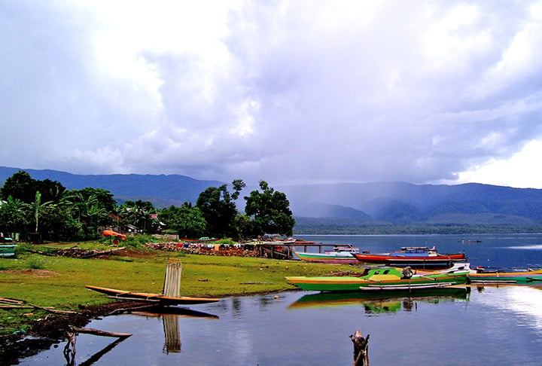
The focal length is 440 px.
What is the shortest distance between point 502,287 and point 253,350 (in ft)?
99.2

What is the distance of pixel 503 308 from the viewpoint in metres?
28.0

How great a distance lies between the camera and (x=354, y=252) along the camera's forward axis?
65.8 m

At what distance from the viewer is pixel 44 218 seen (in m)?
56.7

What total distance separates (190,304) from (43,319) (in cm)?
740

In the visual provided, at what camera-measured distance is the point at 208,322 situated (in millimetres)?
20984

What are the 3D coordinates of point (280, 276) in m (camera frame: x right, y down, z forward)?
(0.83, 8.27, 38.72)

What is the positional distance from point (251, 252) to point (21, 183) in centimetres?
4300

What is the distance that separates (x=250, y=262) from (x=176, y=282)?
28095 mm

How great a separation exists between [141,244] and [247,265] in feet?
53.2

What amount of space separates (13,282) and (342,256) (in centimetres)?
4554

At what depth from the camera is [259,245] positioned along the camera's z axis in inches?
2574

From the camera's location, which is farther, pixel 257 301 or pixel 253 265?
pixel 253 265

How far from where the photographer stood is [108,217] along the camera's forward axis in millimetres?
72500

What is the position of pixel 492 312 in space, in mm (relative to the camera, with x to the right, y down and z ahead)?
(13364, 7828, 26438)

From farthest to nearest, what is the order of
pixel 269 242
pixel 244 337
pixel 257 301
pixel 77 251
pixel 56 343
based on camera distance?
pixel 269 242
pixel 77 251
pixel 257 301
pixel 244 337
pixel 56 343

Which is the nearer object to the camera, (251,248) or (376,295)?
(376,295)

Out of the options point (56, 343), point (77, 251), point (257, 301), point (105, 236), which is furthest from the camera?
point (105, 236)

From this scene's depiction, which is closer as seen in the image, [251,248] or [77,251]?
[77,251]

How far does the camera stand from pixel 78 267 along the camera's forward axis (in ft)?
111

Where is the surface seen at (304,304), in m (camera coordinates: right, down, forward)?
(2.10, 7.61, 27.45)

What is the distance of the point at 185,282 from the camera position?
30953 mm

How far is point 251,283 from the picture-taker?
32969mm
